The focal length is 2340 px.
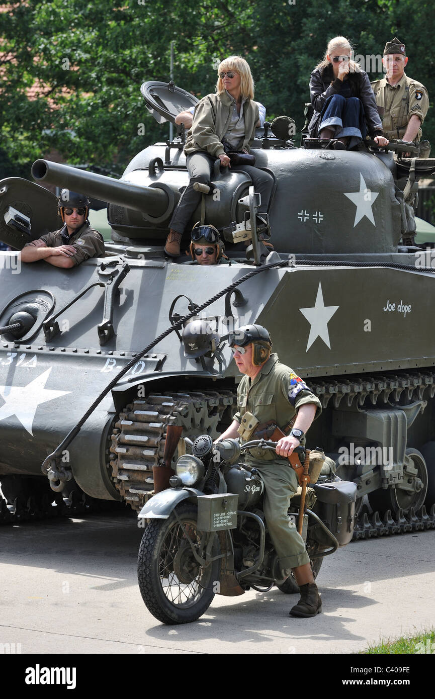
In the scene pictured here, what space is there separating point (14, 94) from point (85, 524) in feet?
107

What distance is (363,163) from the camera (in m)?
20.8

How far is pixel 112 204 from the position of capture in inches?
805

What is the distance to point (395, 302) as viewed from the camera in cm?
2009

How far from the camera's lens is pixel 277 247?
1991 cm

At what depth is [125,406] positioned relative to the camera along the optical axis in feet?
54.0

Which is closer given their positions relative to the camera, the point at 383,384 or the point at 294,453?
the point at 294,453

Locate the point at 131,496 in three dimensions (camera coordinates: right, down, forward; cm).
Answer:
(-59, 101, 1606)

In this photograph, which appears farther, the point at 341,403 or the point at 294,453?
the point at 341,403

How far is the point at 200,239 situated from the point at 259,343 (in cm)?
438

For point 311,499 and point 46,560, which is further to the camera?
point 46,560

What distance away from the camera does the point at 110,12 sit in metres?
48.6

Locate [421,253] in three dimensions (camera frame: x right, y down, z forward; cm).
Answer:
(190, -90, 2178)

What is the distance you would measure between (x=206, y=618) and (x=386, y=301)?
623 cm

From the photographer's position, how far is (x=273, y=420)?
14.5m

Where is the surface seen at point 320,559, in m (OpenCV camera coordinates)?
(0.68, 1.39, 15.53)

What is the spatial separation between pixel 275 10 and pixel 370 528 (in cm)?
2648

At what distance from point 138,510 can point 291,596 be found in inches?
60.2

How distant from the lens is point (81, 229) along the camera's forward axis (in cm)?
1994

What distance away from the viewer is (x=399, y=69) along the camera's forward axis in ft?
78.2

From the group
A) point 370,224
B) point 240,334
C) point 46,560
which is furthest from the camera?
point 370,224

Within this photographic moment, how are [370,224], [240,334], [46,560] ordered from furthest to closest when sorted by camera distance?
[370,224] > [46,560] > [240,334]

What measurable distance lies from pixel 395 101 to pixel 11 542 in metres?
7.35
